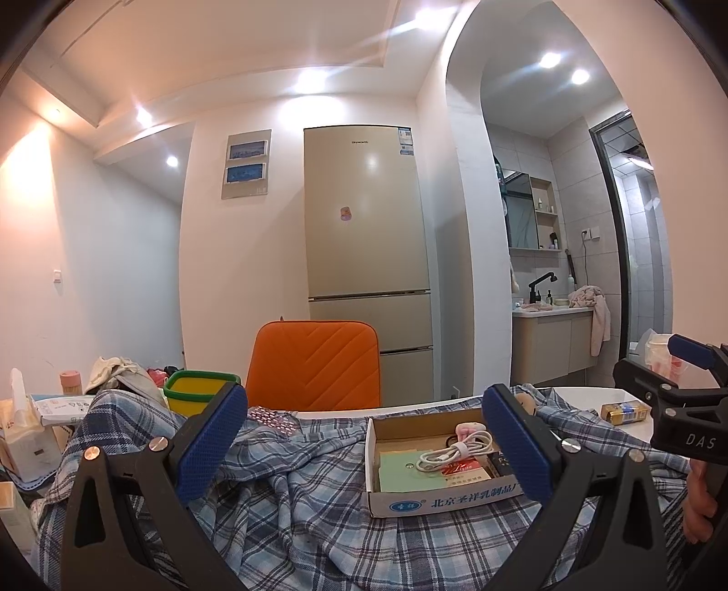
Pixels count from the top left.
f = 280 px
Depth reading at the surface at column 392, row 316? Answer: 117.2 centimetres
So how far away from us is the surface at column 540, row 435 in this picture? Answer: 6.7 centimetres
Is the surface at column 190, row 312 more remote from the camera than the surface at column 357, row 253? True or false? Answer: true
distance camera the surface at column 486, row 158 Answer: 129.2 centimetres
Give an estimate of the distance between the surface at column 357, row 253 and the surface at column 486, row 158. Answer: 93.4 centimetres
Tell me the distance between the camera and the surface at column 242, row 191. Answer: 158.2 centimetres
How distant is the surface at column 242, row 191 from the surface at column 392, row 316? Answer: 125.5 centimetres
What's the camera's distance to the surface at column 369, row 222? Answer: 116.0 centimetres
